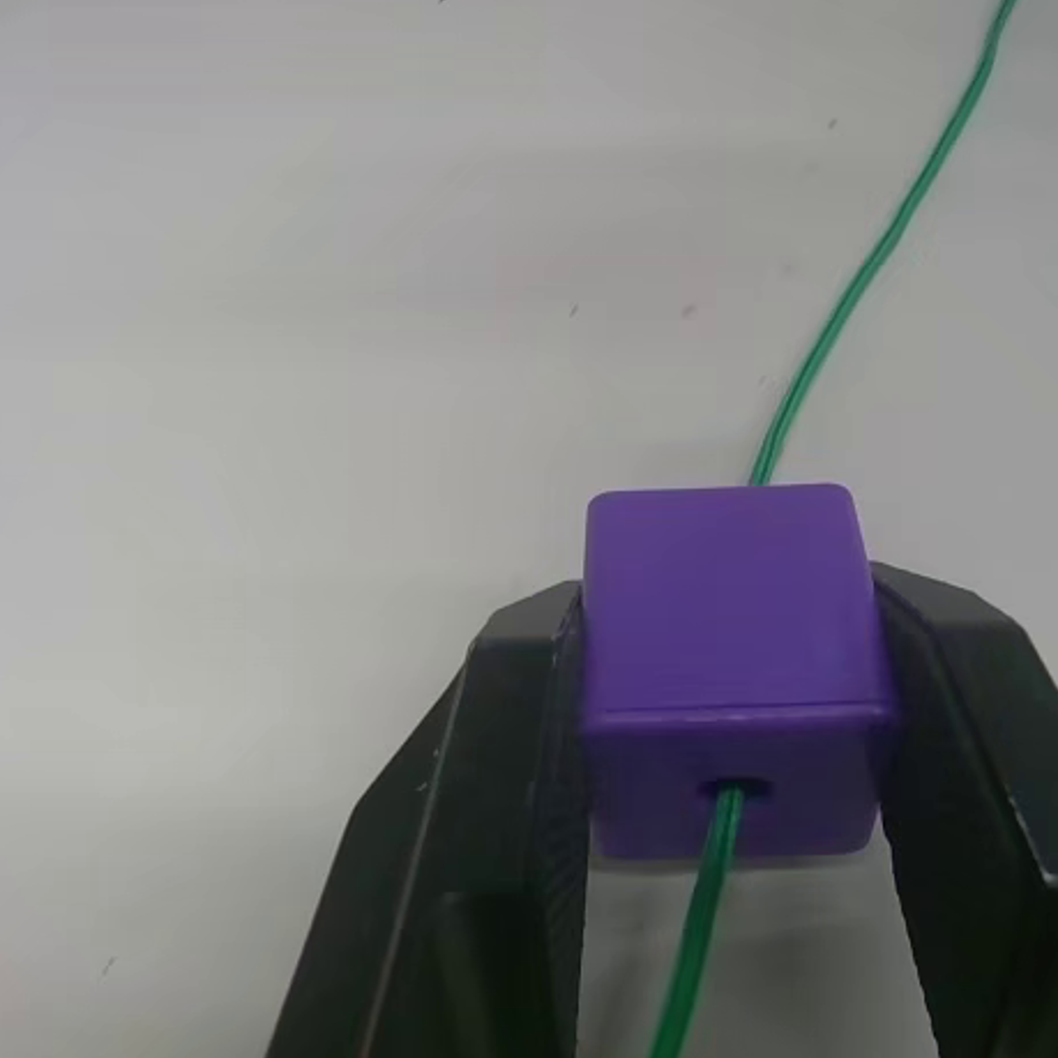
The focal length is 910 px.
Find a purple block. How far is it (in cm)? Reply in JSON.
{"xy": [734, 662], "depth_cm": 8.2}
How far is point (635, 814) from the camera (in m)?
0.090
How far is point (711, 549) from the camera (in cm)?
9.2
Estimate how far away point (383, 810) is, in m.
0.066
